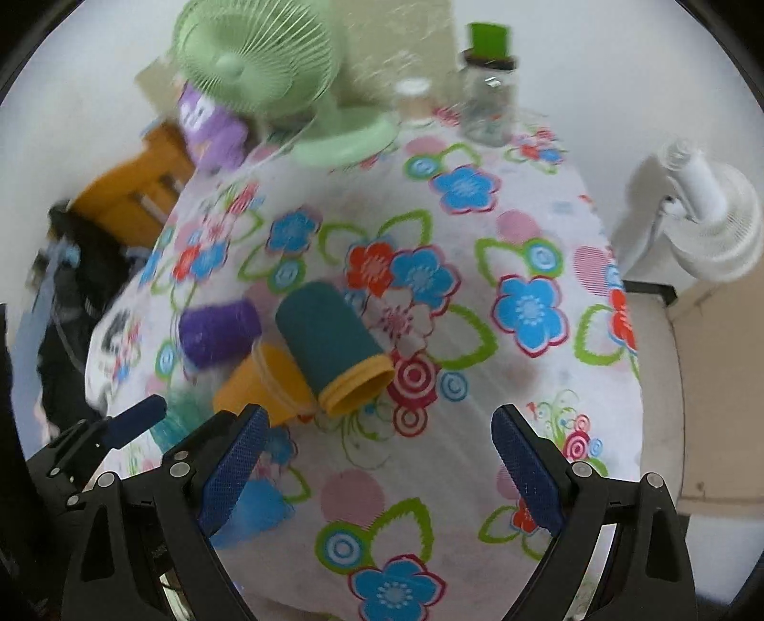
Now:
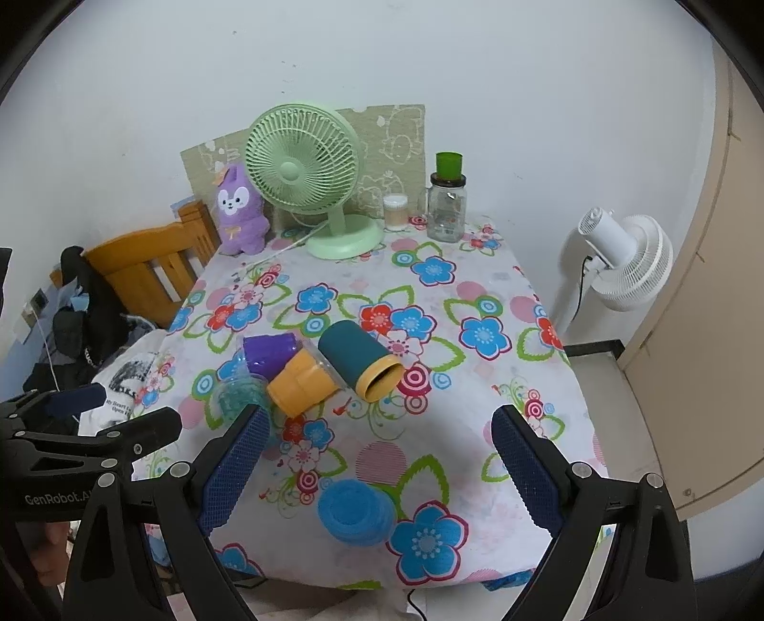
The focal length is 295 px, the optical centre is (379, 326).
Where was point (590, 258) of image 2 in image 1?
[670, 200]
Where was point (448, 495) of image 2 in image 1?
[429, 551]
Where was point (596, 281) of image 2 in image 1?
[673, 229]
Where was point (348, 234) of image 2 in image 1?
[346, 134]
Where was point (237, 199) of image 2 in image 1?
[200, 111]
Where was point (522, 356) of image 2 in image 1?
[579, 355]
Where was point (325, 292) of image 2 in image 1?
[306, 221]
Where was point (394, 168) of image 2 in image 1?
[410, 45]
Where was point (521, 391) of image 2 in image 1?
[566, 416]
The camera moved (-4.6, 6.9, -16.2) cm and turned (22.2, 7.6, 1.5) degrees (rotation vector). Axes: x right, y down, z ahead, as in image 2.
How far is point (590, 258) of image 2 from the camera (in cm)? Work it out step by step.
In image 1: (670, 200)
Lens distortion: too large to triangulate
Depth by eye ≈ 61.5 cm
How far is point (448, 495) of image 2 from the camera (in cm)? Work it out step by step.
In image 1: (429, 551)
Lens distortion: too large to triangulate
Depth by eye ≈ 27.6 cm
